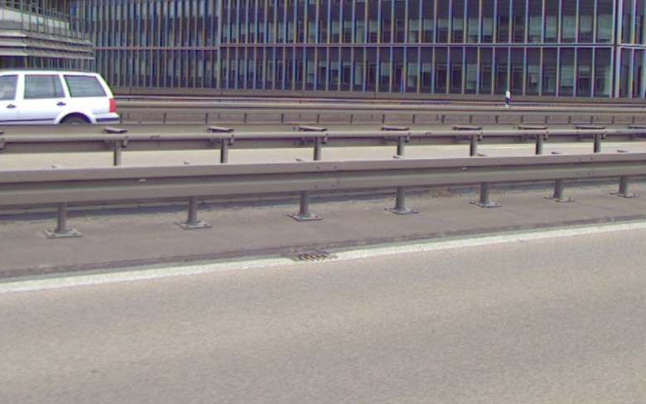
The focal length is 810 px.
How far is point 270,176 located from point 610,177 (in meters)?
6.44

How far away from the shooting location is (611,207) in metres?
10.4

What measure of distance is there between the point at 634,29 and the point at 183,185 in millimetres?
71002

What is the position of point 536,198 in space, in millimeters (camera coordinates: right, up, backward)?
(2674, 67, -10535)

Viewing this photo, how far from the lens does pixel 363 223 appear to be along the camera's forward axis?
854 centimetres

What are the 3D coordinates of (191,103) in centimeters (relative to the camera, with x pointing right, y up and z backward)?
(-386, 277, -2331)

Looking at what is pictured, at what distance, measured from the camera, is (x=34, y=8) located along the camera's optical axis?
48909mm

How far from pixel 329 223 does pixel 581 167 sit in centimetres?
413

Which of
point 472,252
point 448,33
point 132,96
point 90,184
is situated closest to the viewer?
point 90,184

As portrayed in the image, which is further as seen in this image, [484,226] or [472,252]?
[484,226]

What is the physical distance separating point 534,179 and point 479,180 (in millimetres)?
1710

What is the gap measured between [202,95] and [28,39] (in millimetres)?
29715

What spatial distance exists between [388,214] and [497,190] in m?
2.42

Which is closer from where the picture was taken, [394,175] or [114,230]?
[114,230]

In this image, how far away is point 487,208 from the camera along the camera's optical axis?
9.76 meters

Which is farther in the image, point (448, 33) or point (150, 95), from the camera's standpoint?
point (448, 33)

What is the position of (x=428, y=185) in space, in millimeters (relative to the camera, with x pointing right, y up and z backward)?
(1334, 217, -10619)

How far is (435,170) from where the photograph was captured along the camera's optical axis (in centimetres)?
938

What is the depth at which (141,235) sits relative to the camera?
7.31 metres

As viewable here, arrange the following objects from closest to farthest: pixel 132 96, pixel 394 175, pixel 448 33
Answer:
pixel 394 175 → pixel 132 96 → pixel 448 33

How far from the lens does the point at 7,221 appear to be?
741 centimetres

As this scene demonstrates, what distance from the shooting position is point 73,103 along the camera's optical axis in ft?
47.5

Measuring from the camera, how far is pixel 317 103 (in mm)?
25750
